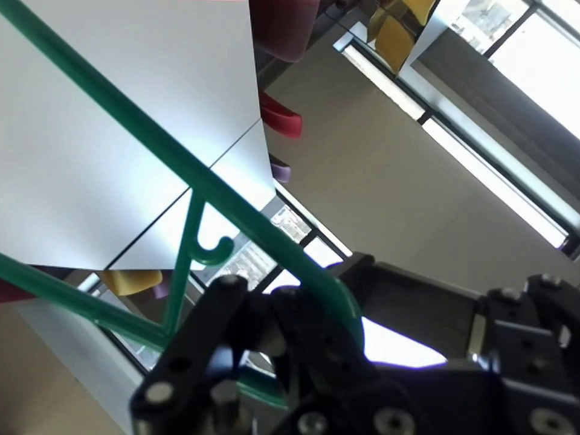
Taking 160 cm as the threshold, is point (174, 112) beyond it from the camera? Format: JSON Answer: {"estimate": false}
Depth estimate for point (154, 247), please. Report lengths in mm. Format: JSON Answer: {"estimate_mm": 1612}
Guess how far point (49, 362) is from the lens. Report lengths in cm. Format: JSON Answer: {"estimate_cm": 265.0}
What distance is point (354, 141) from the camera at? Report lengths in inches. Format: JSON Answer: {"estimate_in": 131.5}
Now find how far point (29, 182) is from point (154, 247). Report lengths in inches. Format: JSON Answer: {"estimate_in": 35.4}
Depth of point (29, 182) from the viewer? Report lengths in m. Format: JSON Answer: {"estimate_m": 0.733}
